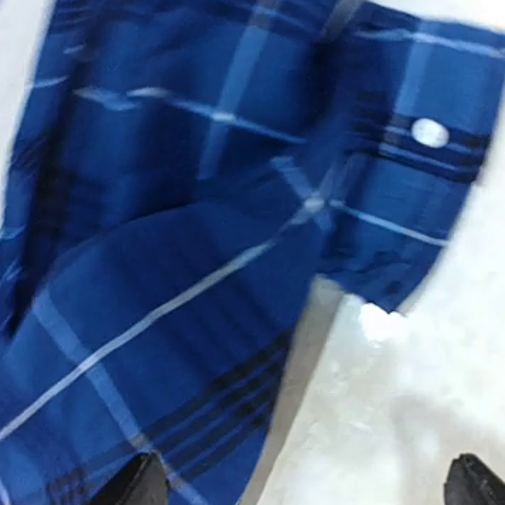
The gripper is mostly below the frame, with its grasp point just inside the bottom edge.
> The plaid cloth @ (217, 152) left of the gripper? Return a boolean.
True
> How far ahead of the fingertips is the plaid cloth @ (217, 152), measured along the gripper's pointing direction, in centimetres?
About 17.2cm.
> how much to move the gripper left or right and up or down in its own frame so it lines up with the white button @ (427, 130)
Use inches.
Right by 2.3in, up by 1.5in.
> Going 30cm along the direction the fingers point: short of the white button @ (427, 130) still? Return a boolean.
False
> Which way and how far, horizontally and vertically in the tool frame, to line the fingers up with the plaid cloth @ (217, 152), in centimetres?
Left by 4.5cm, up by 2.4cm.
